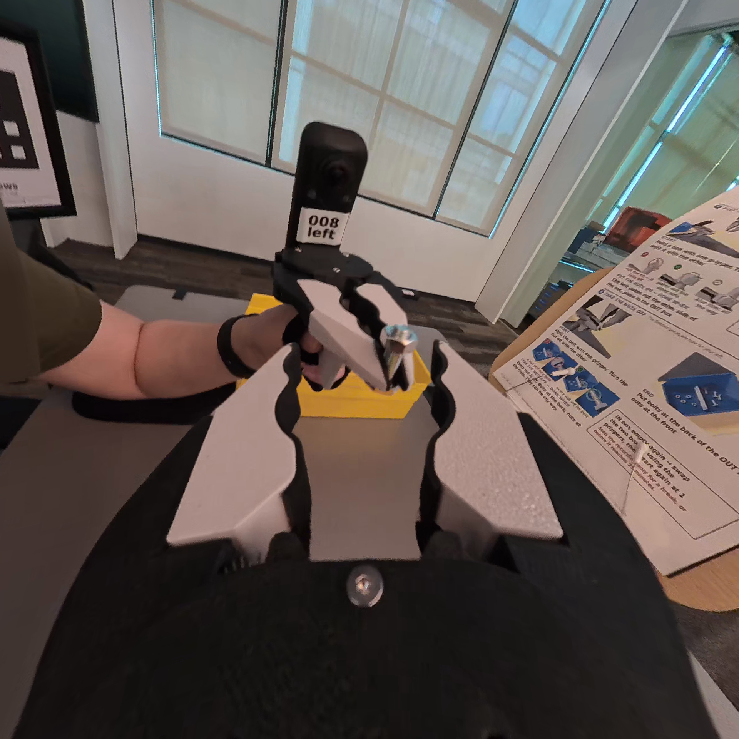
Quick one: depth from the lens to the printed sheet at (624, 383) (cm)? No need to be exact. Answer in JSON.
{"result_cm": 36}

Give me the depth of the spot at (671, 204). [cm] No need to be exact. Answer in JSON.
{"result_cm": 371}

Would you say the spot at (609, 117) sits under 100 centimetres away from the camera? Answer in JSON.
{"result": false}

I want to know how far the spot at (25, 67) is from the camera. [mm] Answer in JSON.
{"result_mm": 552}

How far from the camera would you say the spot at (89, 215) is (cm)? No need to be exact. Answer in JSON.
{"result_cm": 208}

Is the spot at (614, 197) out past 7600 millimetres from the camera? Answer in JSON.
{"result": false}

